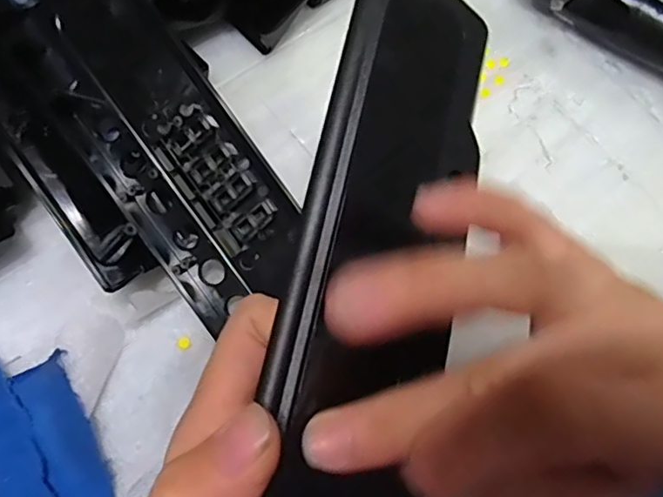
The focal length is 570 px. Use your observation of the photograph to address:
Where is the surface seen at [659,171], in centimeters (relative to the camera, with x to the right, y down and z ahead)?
(19.3, -4.5, 32.6)

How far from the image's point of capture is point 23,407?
27.6cm

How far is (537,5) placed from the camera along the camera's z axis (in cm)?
36.5

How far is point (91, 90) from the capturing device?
0.934 ft

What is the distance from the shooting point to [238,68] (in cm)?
35.5

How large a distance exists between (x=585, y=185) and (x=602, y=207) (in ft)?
0.051

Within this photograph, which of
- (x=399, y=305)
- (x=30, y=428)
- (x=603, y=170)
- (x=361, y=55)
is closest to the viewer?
(x=399, y=305)

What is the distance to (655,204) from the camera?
31.9 cm

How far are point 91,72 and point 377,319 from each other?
0.230 metres

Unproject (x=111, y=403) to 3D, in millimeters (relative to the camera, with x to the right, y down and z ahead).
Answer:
(-108, 77, 284)

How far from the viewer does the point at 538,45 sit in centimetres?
35.9

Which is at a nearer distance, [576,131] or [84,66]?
[84,66]

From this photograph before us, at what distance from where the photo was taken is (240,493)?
132mm

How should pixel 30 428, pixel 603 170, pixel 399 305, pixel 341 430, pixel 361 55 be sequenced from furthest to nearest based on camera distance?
pixel 603 170 > pixel 30 428 > pixel 361 55 > pixel 341 430 > pixel 399 305

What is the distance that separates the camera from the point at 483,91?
0.344 meters

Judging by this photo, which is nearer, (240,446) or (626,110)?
(240,446)

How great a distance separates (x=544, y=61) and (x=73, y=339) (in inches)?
12.37

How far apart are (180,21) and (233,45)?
0.038 meters

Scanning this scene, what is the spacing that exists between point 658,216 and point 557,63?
0.373 feet

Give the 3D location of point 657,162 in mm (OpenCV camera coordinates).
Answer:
(193, -51, 327)

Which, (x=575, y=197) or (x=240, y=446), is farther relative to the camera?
(x=575, y=197)

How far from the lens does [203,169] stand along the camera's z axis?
0.274 meters

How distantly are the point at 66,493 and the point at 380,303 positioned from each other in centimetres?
21.8
